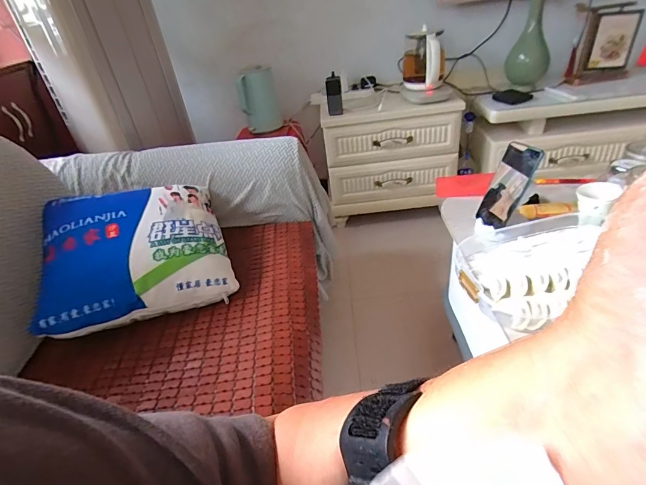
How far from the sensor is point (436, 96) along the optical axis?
4.579ft

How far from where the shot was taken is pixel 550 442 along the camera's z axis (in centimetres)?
11.6

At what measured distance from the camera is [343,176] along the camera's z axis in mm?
1562

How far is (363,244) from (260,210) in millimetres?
705

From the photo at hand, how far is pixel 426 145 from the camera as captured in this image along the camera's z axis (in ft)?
4.861

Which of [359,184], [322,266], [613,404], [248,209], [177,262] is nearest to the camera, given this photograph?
[613,404]

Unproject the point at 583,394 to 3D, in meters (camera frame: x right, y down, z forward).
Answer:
(0.078, 0.046, 0.114)

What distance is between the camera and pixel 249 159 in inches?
41.17

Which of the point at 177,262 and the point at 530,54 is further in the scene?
the point at 530,54

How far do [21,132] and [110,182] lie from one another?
0.680 m

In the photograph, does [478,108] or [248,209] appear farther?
[478,108]

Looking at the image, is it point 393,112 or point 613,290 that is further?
point 393,112

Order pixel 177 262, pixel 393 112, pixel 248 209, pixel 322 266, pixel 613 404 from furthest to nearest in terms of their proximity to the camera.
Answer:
pixel 393 112 > pixel 322 266 > pixel 248 209 > pixel 177 262 > pixel 613 404

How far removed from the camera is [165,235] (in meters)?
0.799

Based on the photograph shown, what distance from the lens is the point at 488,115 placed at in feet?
4.723

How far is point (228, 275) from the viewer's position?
31.79 inches

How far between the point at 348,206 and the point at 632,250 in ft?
5.025

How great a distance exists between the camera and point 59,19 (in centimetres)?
131.0

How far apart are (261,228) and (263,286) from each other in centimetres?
26.2

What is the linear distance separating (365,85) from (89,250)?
4.196 feet

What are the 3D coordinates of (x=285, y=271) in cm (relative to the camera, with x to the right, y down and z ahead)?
(-8.7, 6.6, 87.5)

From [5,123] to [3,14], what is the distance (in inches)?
14.29

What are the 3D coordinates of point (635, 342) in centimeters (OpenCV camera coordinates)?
(8.7, 2.8, 10.6)
